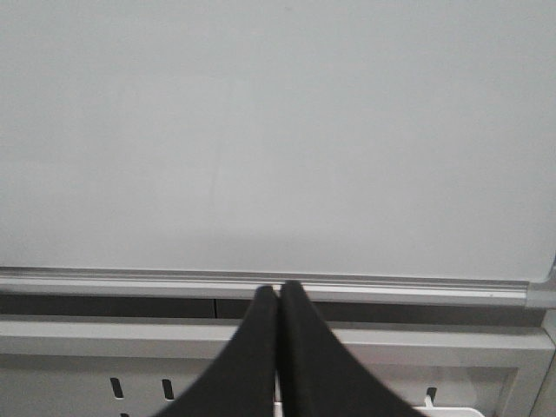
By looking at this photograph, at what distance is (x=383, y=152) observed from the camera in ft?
0.754

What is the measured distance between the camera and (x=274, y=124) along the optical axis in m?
0.224

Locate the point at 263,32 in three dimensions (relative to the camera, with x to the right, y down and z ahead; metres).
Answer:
(-0.008, -0.079, 0.203)

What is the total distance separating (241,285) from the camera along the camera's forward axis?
0.893 ft

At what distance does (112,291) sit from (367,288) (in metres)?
0.162

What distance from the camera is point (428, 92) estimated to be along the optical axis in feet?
0.705

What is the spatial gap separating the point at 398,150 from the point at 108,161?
15.8 cm

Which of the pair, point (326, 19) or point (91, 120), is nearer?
point (326, 19)

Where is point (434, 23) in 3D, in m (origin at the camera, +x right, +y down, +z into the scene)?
(0.072, -0.082, 0.200)

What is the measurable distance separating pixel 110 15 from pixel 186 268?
14.8 cm

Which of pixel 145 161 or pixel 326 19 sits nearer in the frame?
pixel 326 19

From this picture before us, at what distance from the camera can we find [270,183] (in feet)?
0.788

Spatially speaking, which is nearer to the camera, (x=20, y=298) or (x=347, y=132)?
(x=347, y=132)

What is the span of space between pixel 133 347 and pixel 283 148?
180 mm

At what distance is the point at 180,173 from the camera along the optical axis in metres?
0.238

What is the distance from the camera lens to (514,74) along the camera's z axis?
0.210 metres

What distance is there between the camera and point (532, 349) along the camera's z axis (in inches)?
11.32

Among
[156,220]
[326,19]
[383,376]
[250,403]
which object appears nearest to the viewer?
[250,403]

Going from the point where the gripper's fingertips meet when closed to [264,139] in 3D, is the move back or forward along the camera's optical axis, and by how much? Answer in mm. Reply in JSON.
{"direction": "forward", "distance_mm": 111}

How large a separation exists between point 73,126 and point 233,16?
0.337ft

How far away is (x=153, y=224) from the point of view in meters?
0.254

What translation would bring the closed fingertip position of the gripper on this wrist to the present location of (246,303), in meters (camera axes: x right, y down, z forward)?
(-0.024, 0.039, 0.171)

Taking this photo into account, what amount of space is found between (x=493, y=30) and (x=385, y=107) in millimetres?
59

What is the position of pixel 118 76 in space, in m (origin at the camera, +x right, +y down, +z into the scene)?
(-0.081, -0.061, 0.214)

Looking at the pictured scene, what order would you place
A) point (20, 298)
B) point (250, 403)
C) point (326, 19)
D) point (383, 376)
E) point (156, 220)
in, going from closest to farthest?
point (250, 403) → point (326, 19) → point (156, 220) → point (20, 298) → point (383, 376)

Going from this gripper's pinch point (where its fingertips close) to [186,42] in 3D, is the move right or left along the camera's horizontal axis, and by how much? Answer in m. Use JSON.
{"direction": "left", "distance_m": 0.046}

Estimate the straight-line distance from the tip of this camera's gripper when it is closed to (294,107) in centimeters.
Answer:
13.0
